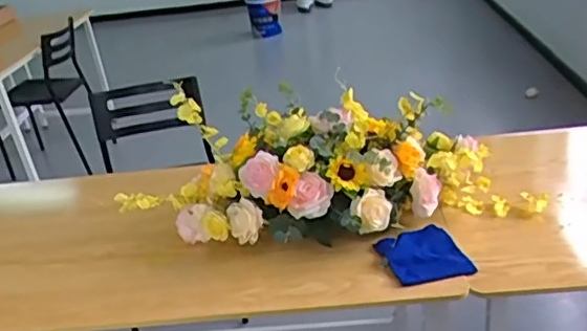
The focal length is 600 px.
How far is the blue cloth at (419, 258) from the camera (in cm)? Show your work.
Opposite edges: (373, 244), (477, 270)
Actual size ≈ 20.4 cm
Size in the image = √((477 − 373)² + (270 − 244)²) = 107 px
Distance = focal length × actual size ÷ size in the image = 600 × 20.4 ÷ 107 = 114.4 cm
